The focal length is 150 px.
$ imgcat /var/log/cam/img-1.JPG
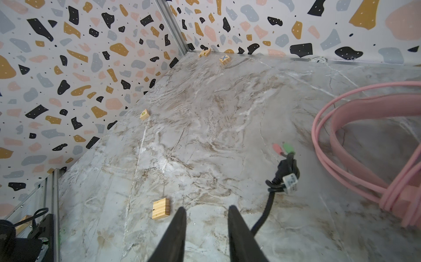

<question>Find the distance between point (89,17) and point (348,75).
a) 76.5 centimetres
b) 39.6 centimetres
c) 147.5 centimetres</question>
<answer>a</answer>
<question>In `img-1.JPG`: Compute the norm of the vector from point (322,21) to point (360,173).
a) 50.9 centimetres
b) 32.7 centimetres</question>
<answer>b</answer>
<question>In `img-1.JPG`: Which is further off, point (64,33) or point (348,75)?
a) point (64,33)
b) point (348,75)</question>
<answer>a</answer>
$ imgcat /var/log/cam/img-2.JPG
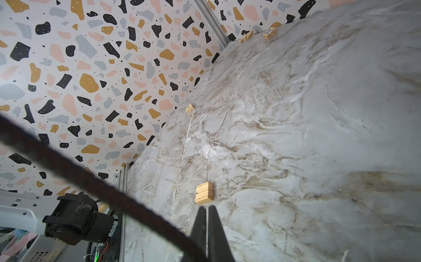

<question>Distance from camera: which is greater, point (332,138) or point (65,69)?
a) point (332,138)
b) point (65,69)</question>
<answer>b</answer>
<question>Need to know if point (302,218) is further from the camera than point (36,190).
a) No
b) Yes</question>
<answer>a</answer>
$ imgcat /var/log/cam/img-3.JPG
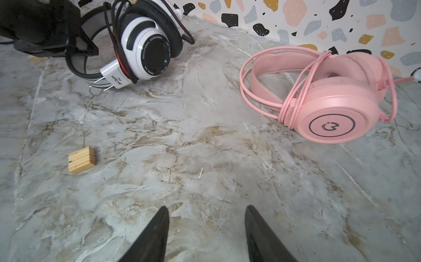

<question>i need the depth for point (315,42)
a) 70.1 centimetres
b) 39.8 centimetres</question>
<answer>b</answer>
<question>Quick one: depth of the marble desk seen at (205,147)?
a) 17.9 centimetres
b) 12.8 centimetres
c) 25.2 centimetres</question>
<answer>c</answer>
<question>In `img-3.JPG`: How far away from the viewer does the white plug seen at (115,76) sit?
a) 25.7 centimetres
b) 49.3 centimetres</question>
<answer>a</answer>
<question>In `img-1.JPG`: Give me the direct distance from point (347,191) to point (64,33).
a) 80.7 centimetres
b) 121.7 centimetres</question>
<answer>a</answer>
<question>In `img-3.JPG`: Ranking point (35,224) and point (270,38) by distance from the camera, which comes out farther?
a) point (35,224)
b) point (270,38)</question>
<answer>b</answer>
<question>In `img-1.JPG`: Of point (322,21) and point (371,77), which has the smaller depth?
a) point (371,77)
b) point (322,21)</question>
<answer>a</answer>
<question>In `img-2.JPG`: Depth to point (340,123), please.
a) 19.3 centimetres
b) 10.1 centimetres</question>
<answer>a</answer>
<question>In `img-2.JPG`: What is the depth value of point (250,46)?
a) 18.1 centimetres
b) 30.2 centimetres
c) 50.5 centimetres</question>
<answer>c</answer>
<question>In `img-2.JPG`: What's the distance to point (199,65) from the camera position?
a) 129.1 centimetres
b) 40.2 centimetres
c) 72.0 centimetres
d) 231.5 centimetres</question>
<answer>c</answer>
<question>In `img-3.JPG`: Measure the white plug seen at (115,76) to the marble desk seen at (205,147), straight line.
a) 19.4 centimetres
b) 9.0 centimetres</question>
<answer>a</answer>
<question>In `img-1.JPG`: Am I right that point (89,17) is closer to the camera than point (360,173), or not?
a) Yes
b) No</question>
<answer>b</answer>
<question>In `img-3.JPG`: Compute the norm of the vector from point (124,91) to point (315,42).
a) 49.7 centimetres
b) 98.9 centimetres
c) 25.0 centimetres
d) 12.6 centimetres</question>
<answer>a</answer>
